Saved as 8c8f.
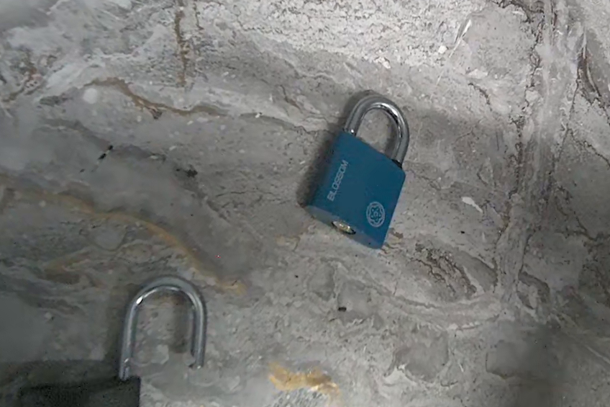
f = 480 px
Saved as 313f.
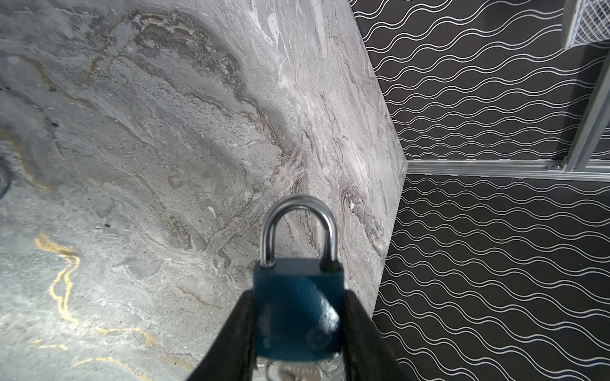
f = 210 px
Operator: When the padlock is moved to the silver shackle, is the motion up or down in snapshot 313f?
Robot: up
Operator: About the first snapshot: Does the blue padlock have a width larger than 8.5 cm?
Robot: no
